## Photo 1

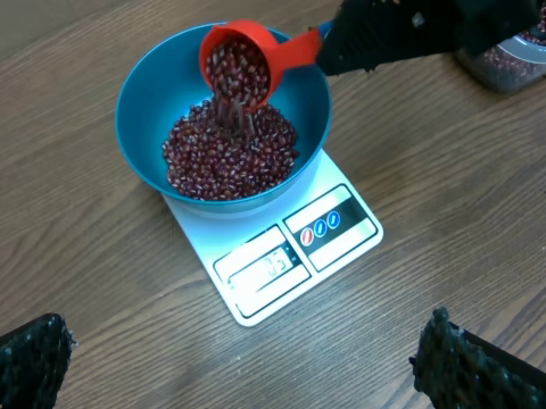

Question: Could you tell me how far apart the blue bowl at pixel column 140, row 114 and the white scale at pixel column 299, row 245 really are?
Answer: 17.9cm

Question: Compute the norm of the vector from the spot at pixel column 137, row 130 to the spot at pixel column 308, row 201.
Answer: 16.2cm

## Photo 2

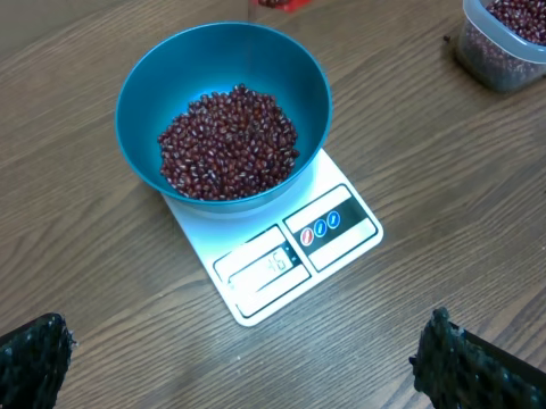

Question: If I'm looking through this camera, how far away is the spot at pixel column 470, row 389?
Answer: 7.8cm

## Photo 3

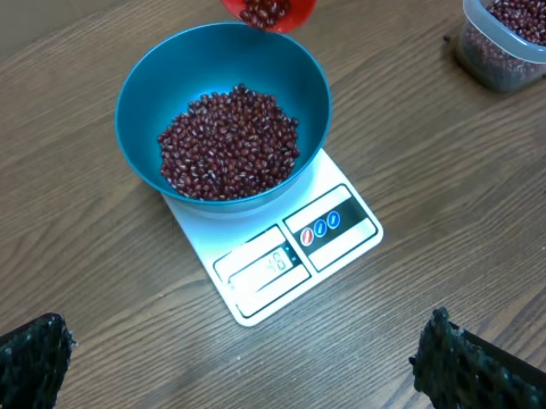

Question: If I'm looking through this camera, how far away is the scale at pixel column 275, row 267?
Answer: 32.0cm

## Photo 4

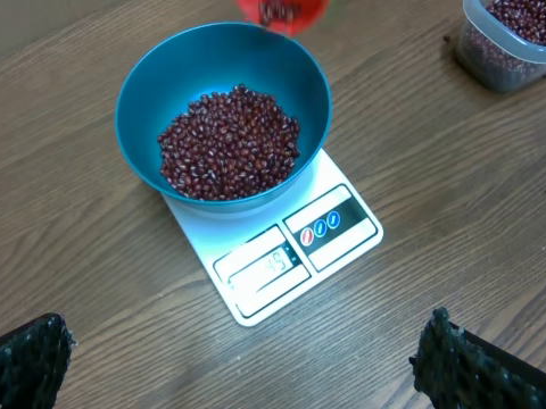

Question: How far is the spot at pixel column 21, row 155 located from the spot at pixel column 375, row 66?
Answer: 40.7cm

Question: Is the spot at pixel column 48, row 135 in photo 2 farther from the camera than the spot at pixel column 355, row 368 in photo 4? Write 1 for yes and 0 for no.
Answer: 1

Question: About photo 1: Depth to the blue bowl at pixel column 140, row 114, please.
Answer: 30.9cm

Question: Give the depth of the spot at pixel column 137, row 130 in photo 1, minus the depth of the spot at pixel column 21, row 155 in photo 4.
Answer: -8.3cm

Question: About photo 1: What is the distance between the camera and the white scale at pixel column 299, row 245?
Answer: 32.8cm

